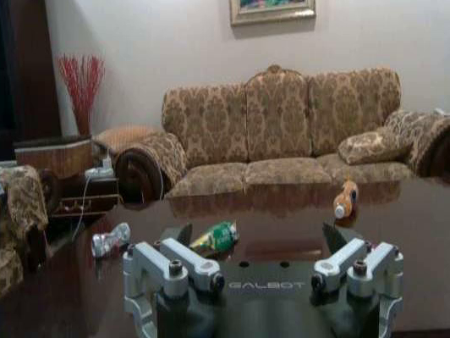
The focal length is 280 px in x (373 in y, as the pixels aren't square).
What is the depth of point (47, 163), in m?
1.981
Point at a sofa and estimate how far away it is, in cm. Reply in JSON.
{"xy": [279, 136], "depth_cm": 230.9}
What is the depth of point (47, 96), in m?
2.626
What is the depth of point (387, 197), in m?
1.145
